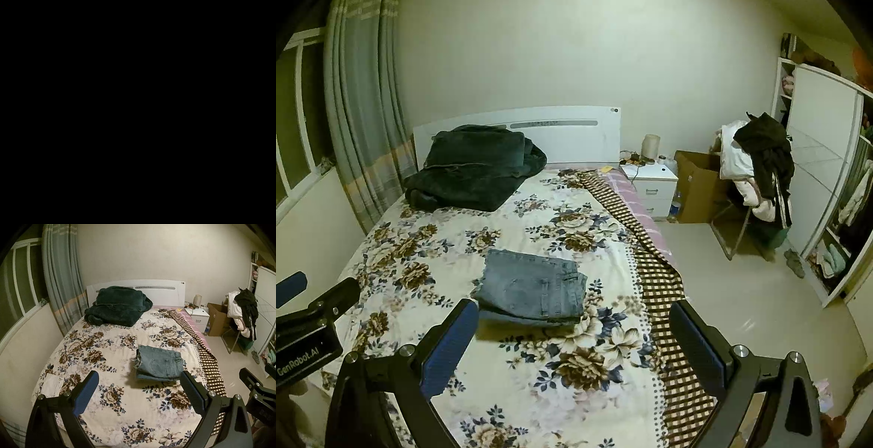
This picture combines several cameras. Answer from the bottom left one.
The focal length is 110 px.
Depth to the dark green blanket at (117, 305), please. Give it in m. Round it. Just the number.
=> 1.5
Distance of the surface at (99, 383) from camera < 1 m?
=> yes
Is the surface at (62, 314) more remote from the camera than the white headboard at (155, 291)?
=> no
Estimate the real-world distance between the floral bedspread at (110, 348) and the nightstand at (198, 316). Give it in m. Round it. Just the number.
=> 1.7
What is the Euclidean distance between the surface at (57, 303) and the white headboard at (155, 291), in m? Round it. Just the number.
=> 1.6
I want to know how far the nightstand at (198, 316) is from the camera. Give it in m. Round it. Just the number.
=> 1.7
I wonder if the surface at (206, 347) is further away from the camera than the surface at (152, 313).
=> no
